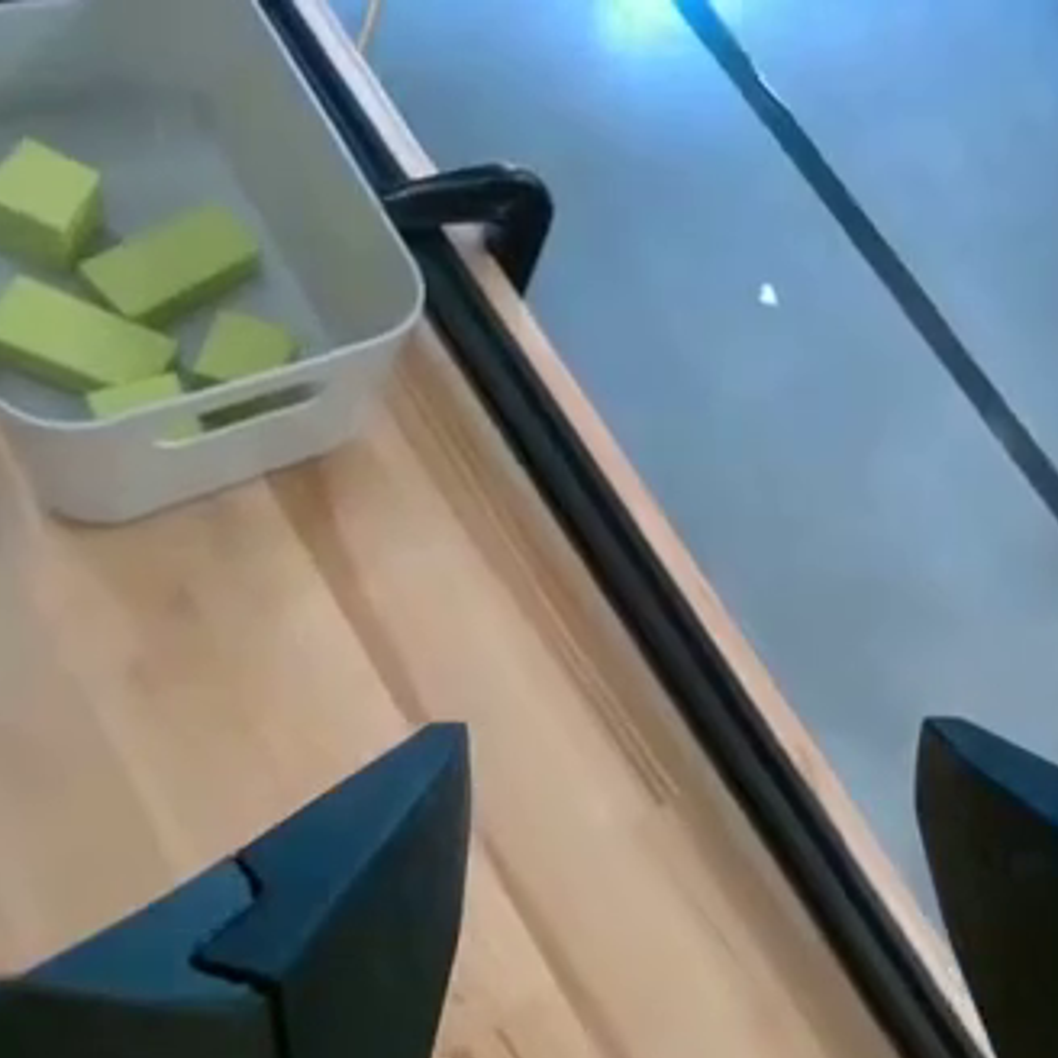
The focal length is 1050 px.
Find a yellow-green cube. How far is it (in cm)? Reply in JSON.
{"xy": [40, 198], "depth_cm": 37.1}
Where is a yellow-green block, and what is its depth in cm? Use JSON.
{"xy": [175, 269], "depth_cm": 39.5}
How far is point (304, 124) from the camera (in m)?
0.37
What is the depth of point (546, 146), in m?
1.72
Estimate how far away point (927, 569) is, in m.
1.62
